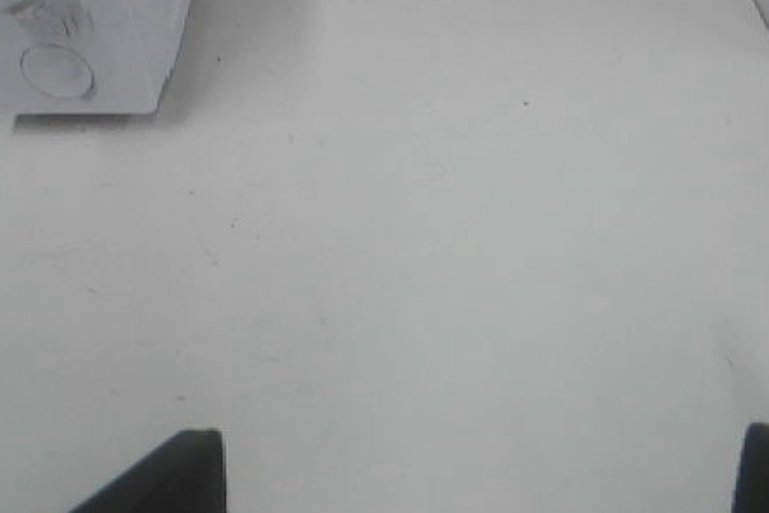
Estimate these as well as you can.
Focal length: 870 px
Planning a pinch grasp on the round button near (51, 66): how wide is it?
The round button near (51, 66): about 1.4 in.
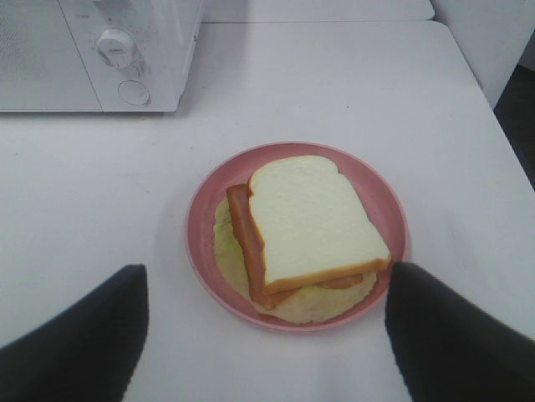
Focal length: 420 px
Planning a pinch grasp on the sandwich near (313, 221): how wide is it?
The sandwich near (313, 221): about 5.5 in.
